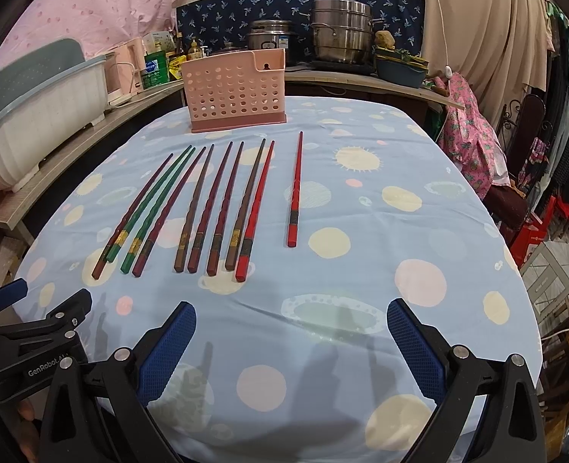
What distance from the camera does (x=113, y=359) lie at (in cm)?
5.9

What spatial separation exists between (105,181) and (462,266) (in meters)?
0.508

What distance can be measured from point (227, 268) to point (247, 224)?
0.173 feet

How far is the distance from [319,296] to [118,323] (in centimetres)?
16.4

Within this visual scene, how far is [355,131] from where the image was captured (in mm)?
368

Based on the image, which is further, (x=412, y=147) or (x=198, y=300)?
(x=412, y=147)

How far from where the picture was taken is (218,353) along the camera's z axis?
135 millimetres

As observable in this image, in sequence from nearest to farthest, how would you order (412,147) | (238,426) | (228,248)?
(238,426), (228,248), (412,147)

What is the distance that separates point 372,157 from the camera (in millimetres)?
305

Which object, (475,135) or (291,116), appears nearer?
(291,116)

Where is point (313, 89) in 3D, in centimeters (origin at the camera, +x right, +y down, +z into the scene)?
(10.6, -54.9, 78.8)

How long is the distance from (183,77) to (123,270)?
0.350m

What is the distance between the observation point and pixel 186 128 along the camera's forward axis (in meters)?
0.434

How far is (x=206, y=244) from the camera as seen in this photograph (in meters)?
0.204

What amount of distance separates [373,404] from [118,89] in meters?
0.979

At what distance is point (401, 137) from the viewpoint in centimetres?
36.4

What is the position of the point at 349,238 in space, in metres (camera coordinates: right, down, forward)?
(0.056, 0.006, 0.200)

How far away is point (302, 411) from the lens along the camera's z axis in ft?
0.350

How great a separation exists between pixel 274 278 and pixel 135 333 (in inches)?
4.68

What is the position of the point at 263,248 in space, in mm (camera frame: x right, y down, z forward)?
(-18, 14, 197)

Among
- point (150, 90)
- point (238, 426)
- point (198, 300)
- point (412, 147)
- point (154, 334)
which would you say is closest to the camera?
point (154, 334)

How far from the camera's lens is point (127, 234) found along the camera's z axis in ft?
0.713
